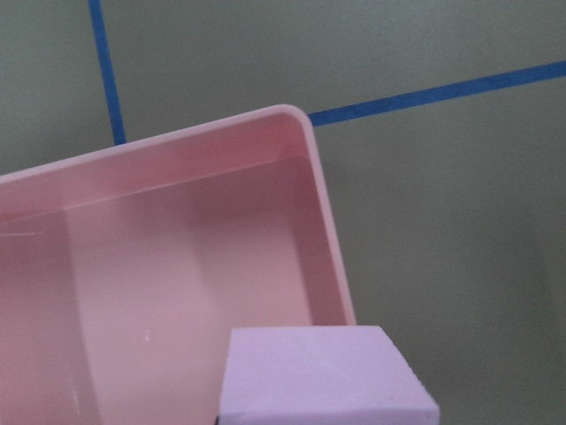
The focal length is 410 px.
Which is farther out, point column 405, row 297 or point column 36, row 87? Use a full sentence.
Looking at point column 405, row 297 and point column 36, row 87, the one further back is point column 36, row 87.
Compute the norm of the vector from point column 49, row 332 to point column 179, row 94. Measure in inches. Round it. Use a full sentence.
Measured point to point, point column 49, row 332 and point column 179, row 94 are 8 inches apart.
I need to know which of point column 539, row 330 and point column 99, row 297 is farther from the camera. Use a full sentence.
Of point column 539, row 330 and point column 99, row 297, the more distant from the viewpoint is point column 99, row 297.
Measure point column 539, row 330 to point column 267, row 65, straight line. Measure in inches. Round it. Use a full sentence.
As the crow flies, point column 539, row 330 to point column 267, row 65 is 10 inches.
